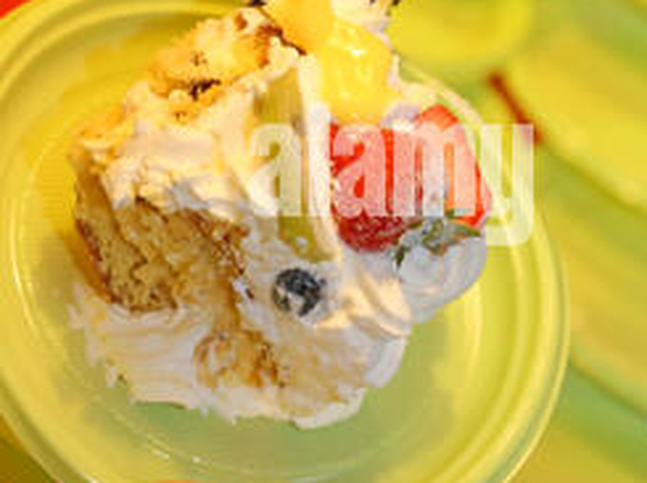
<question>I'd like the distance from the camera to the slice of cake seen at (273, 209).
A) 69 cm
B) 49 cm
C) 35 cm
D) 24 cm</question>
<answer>B) 49 cm</answer>
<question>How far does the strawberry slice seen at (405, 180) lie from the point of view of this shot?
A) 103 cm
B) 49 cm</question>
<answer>B) 49 cm</answer>
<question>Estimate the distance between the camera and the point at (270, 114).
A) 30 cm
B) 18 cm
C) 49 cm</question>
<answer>C) 49 cm</answer>
